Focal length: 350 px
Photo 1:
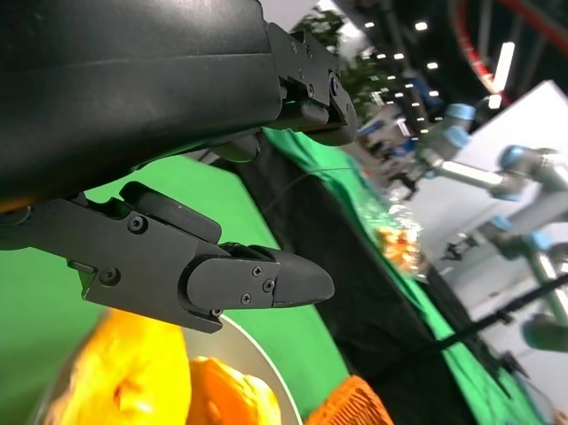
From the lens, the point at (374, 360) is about 35 in away.
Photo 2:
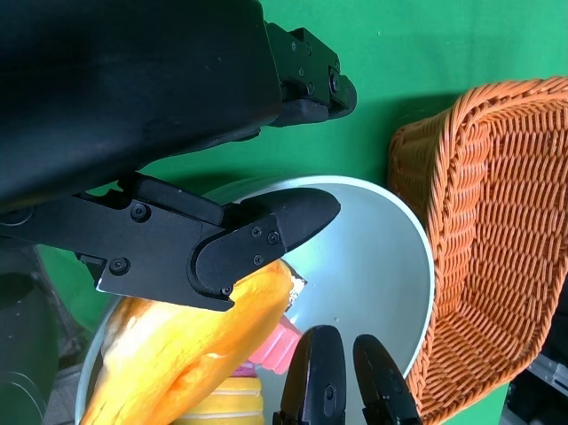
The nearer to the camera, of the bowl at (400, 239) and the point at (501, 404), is the bowl at (400, 239).
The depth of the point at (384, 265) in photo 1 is 37 in.
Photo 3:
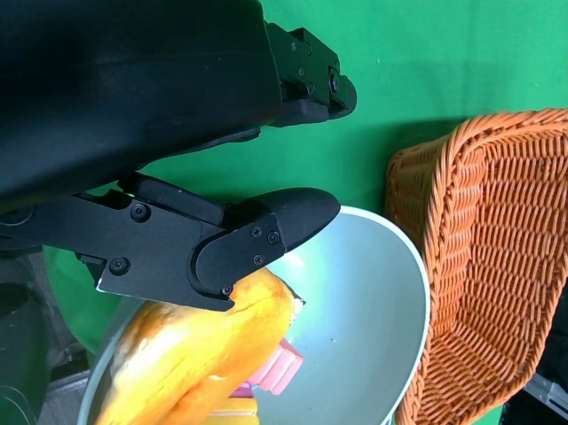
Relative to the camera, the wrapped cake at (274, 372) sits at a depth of 8 in.
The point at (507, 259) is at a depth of 13 in.
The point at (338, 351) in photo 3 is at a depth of 11 in.
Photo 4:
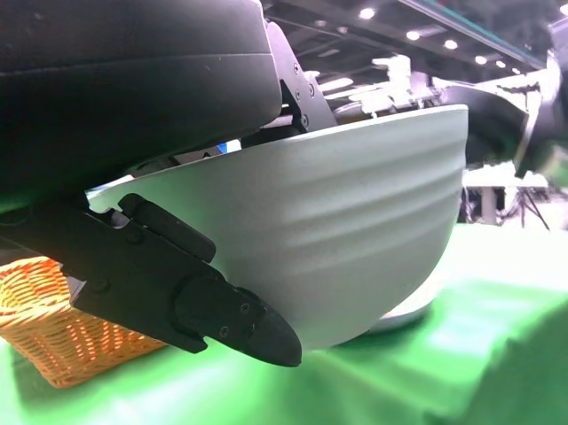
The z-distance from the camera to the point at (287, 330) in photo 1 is 19 in.
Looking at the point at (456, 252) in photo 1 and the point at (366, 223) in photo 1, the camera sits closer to the point at (366, 223) in photo 1.
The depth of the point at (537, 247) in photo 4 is 20 in.
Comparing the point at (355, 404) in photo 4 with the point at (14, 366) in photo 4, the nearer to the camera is the point at (355, 404) in photo 4.
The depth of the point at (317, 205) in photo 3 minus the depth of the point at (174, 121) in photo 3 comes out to 3 in.
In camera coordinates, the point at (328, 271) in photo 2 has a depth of 10 in.
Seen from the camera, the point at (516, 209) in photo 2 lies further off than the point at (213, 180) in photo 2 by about 4 in.
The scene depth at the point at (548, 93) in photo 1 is 66 in.
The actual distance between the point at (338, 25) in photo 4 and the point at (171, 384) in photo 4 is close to 178 in.
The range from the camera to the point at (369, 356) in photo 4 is 11 in.
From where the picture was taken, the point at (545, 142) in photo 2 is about 11 in away.
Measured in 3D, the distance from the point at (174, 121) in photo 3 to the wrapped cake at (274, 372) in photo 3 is 7 in.
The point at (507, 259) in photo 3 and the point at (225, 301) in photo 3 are 12 in apart.
